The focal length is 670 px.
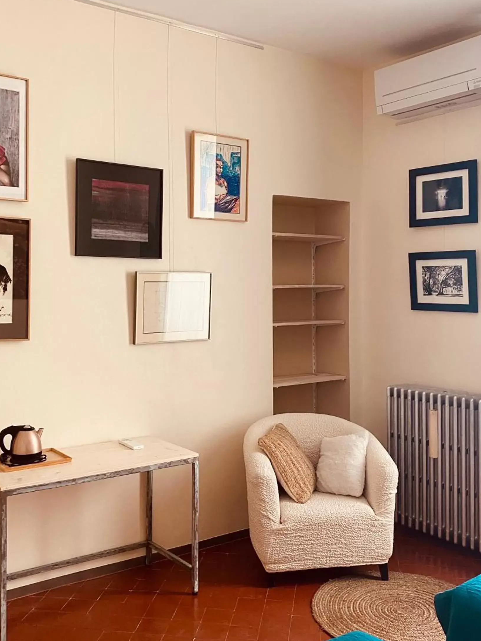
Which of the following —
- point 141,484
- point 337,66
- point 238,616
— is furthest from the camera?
point 337,66

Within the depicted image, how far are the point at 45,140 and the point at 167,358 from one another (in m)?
1.37

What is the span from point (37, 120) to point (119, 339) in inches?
48.0

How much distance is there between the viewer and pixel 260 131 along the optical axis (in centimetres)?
420

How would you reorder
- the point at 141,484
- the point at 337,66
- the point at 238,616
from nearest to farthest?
the point at 238,616, the point at 141,484, the point at 337,66

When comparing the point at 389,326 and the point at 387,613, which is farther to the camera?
the point at 389,326

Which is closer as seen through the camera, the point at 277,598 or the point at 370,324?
the point at 277,598

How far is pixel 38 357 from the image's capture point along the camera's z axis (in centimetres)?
338

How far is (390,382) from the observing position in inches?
182

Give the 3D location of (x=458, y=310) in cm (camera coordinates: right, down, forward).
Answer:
(134, -6, 415)

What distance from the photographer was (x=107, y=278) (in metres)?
3.61

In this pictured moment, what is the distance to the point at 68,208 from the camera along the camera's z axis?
345 centimetres

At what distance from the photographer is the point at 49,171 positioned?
3.38 metres

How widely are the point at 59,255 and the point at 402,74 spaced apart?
239cm

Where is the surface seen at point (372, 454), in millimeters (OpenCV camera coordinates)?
(723, 736, 3700)

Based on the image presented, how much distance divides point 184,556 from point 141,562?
0.89 ft

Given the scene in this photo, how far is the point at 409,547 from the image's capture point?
13.4ft

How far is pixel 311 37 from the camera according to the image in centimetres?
406

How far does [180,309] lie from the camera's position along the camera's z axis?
386 cm

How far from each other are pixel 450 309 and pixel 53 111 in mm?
2614

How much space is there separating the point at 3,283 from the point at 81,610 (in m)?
1.62

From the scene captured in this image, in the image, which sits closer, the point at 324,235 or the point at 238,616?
the point at 238,616

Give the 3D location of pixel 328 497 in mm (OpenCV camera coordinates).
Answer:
(476, 960, 3666)
